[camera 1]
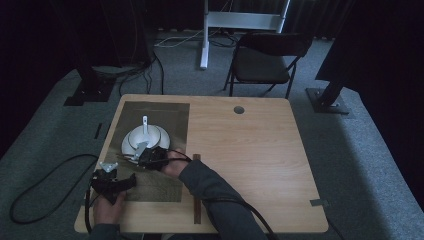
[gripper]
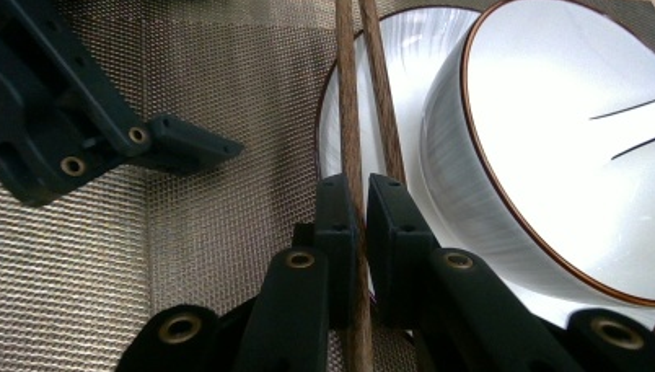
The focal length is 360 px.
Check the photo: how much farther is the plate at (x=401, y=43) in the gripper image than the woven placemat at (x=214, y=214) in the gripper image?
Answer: About 0.03 m
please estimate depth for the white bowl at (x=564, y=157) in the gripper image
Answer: About 0.15 m
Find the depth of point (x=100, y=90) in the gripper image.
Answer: About 0.10 m
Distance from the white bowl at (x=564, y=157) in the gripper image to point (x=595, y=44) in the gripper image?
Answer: About 0.04 m
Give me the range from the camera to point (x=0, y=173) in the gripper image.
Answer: About 0.08 m
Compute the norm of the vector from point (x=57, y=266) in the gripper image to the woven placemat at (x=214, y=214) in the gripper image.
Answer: About 0.06 m
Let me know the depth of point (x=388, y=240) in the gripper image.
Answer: About 0.08 m
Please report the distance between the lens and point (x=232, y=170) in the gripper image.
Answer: About 0.16 m
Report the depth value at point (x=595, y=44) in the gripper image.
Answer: About 0.14 m
